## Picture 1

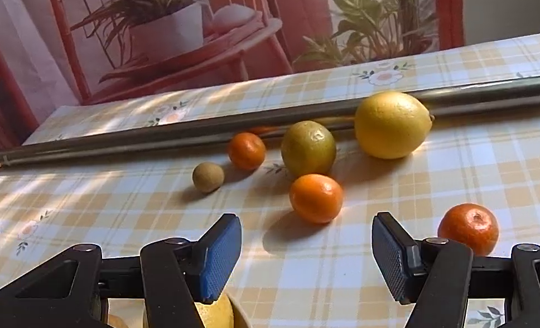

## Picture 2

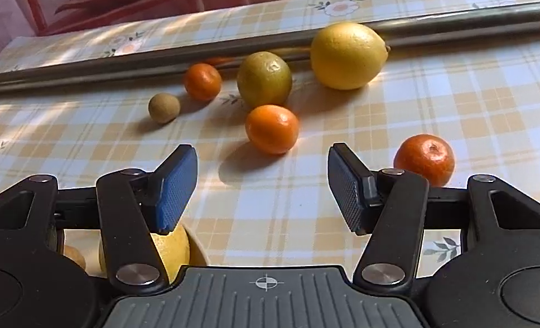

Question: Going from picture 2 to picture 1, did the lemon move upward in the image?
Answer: No

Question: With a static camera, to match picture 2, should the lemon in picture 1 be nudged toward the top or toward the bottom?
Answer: Toward the top

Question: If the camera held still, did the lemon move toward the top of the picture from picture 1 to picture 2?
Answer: Yes

